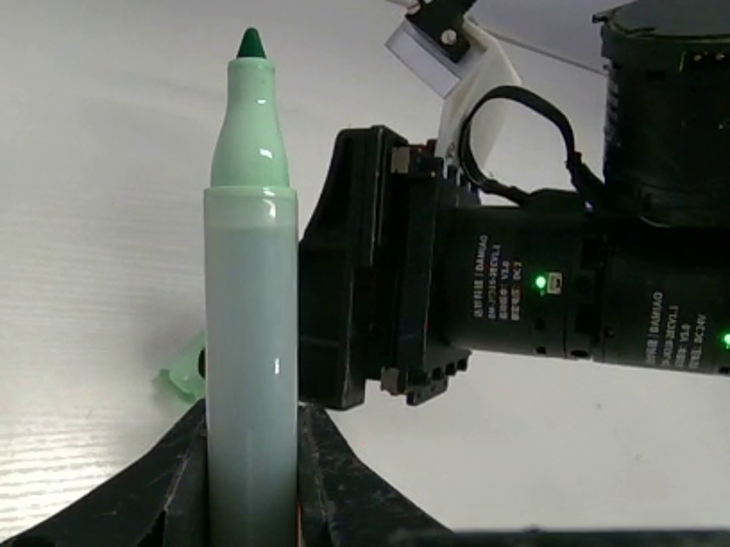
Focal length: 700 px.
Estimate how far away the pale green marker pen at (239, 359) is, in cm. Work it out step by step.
Physical span: about 1.3 cm
Endpoints: (208, 359), (296, 359)
Span in the image = 296 - 208 = 88 px
Depth = focal length * physical span / span in the image = 700 * 1.3 / 88 = 10.3 cm
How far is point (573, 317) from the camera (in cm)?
22.9
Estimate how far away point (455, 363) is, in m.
0.28
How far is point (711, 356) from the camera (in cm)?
21.3
